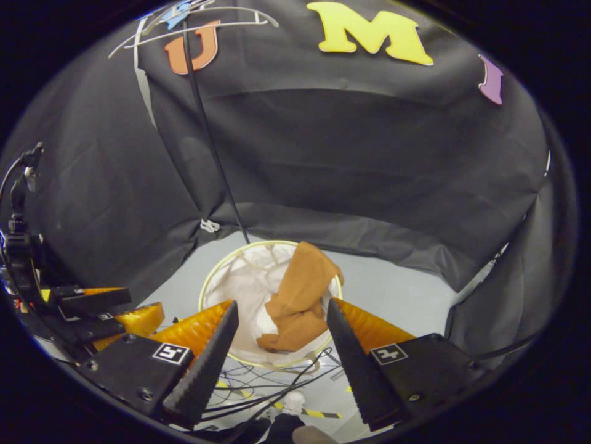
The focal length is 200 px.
the spot at (233,296) depth value:
0.431 meters
the spot at (181,185) z distance from camera:
0.835 meters
depth excess of the spot at (348,119) over the spot at (385,356):
0.428 meters
